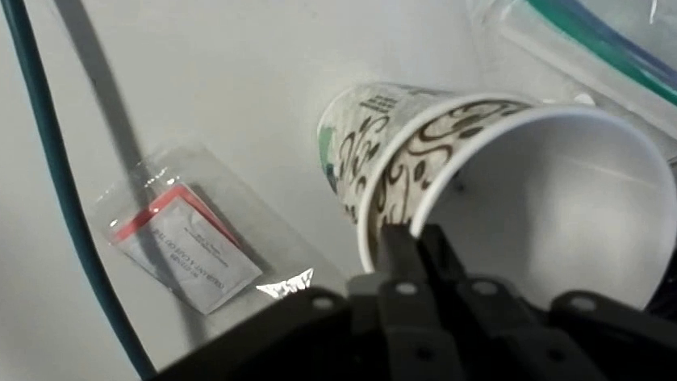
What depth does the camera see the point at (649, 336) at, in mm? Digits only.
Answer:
112
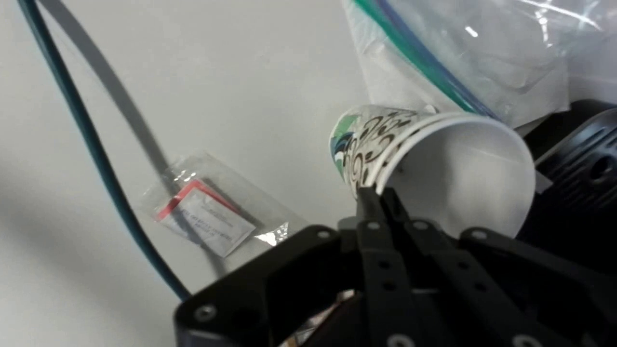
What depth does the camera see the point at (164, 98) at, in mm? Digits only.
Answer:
252
